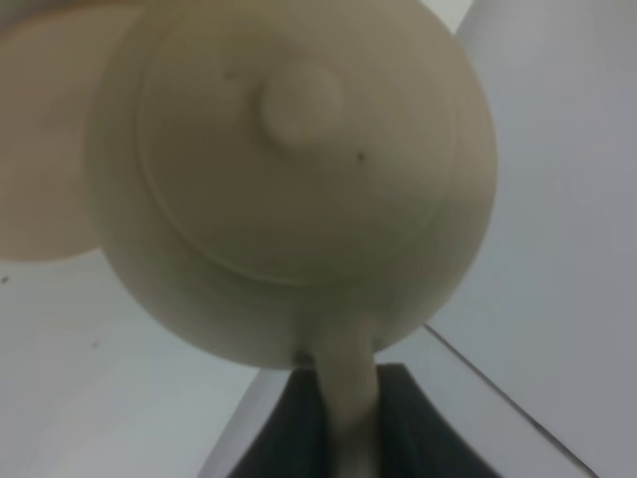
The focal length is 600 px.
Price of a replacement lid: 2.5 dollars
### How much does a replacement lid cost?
2.5 dollars

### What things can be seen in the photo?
A teapot, a tan item with a rounded edge, dark gripper fingers, and a pale surface

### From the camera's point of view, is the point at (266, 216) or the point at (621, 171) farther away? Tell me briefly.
The point at (621, 171), by depth.

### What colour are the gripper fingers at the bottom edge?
Dark grey or black

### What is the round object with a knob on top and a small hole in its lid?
It looks like a teapot seen from above.

